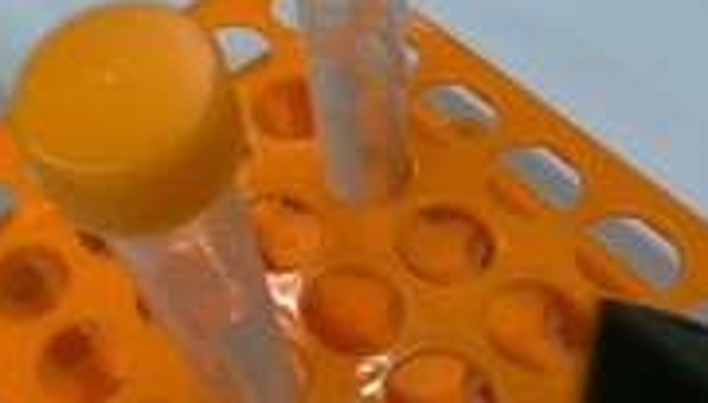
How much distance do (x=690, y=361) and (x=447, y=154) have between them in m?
0.098

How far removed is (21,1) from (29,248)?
144 mm

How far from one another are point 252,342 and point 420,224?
61 mm

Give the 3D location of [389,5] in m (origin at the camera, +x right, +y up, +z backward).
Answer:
(0.004, 0.028, -0.128)

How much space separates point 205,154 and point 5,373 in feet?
0.302

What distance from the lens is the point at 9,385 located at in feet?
0.470

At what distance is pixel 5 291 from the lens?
15.9cm

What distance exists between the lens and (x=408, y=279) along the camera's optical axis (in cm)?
15.9

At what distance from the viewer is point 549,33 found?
267 mm

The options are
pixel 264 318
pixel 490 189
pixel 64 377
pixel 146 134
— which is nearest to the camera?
pixel 146 134

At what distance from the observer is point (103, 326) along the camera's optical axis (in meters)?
0.152

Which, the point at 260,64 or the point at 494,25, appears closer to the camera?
the point at 260,64

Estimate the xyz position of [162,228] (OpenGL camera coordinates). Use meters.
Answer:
(-0.018, -0.003, -0.078)

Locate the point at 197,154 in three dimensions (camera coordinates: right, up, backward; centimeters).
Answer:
(-1.4, 0.4, -7.5)

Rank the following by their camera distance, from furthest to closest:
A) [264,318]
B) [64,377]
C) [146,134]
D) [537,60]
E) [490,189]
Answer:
[537,60], [490,189], [64,377], [264,318], [146,134]

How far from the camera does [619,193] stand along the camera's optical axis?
0.173m

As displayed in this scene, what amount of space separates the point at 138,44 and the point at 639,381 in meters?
0.058

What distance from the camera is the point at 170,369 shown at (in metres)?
0.147

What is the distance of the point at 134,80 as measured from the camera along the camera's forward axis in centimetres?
7.5

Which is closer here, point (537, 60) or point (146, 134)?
point (146, 134)

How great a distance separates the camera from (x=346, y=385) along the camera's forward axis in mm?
147

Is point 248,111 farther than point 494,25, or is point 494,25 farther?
point 494,25
